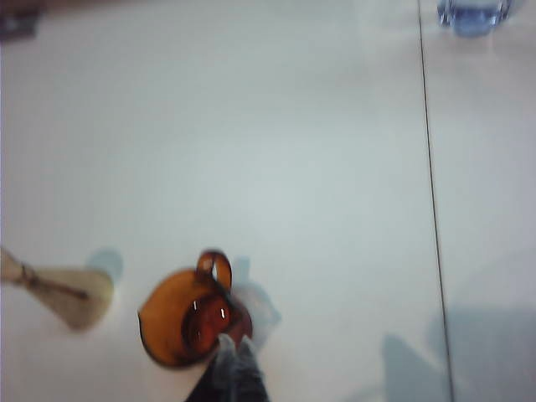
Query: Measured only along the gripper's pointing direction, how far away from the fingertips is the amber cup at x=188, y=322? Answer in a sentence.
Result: In the pointing direction, the distance still to close between the jaws and the amber cup at x=188, y=322 is 0.128 m.
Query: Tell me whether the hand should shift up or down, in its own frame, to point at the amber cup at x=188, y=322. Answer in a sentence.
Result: To aim directly at the amber cup at x=188, y=322, the end effector must shift, in its own frame, down.
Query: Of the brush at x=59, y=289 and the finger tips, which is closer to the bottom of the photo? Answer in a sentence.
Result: The finger tips are nearer the bottom of the photo than the brush at x=59, y=289.
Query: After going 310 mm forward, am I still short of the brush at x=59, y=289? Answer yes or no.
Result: No.
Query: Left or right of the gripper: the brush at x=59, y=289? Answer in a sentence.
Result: To grasp the brush at x=59, y=289, the jaws have to slide left.
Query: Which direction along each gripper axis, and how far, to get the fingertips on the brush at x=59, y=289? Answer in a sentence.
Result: Using the gripper's own axes, the move from the fingertips to the brush at x=59, y=289 is 0.159 m left, 0.131 m down and 0.150 m forward.
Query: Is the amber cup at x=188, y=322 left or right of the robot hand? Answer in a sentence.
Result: Horizontally, the amber cup at x=188, y=322 is offset from the gripper to the left.
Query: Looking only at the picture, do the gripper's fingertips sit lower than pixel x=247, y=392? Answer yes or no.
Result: No.
